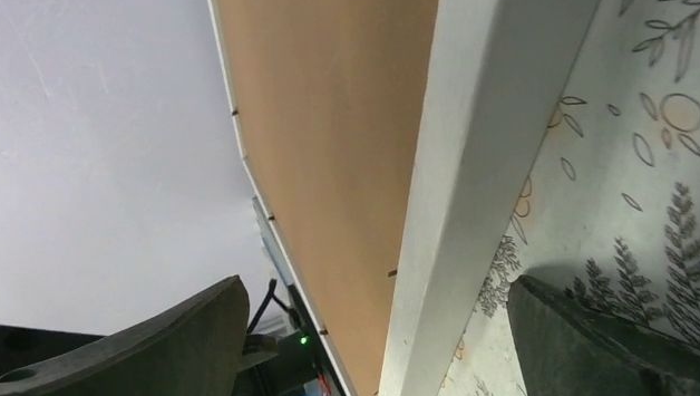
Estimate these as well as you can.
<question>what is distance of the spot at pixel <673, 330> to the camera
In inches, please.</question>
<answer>Around 3.8 inches.</answer>
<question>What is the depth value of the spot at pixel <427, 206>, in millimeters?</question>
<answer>Around 140 millimeters.</answer>
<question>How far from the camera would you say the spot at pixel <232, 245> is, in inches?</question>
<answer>Around 33.5 inches.</answer>
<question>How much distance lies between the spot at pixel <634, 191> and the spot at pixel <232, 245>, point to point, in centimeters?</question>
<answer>Around 80.3 centimeters.</answer>
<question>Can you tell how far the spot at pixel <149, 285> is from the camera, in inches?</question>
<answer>Around 32.3 inches.</answer>
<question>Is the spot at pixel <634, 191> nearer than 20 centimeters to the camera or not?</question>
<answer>Yes.</answer>
